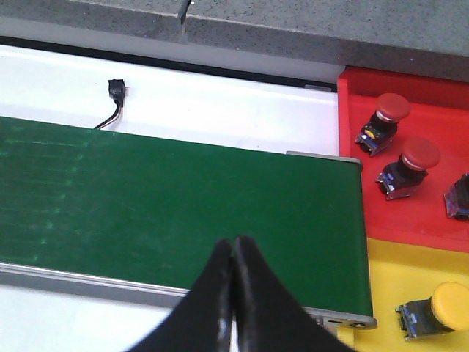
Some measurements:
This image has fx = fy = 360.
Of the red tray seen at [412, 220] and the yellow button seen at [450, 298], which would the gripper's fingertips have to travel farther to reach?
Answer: The red tray.
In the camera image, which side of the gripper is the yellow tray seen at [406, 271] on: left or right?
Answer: Right.
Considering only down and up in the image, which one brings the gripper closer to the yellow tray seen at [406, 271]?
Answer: Down.
